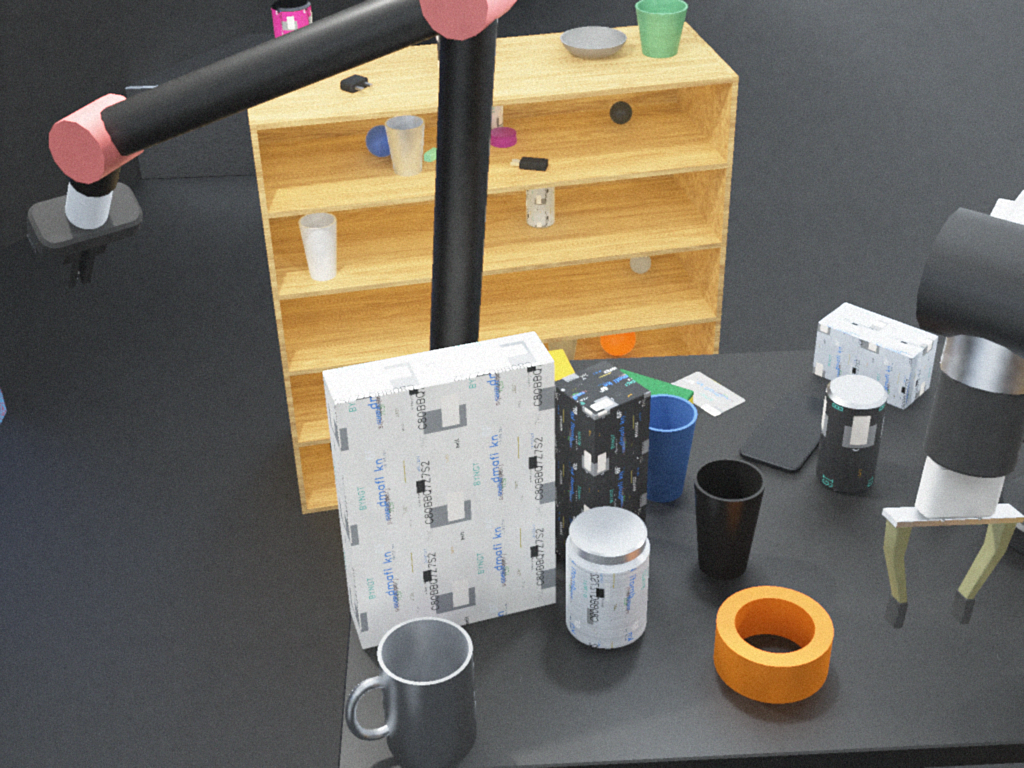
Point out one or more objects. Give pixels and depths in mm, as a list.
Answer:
- can [851, 433]: 1491 mm
- box [446, 483]: 1272 mm

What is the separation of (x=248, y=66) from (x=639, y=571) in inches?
23.36

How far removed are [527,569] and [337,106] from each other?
1135 mm

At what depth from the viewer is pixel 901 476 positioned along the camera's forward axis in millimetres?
1564

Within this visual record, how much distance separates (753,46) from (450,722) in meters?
3.938

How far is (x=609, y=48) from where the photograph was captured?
2370mm

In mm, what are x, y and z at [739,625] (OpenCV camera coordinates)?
(222, 236, 1332)

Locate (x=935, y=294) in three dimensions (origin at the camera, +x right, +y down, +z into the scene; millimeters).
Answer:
(314, -66, 1011)

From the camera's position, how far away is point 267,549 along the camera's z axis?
2.544 m

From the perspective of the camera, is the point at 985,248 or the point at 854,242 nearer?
the point at 985,248

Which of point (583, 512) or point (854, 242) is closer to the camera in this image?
point (583, 512)

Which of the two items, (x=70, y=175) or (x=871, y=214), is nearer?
(x=70, y=175)

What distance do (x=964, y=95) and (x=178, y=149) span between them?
243.9 centimetres

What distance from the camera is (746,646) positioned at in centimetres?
127.5

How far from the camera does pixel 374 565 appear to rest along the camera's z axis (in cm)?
129.7

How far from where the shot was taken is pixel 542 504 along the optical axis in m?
1.323

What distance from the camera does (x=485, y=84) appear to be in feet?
3.991

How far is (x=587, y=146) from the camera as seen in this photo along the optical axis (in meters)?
2.478
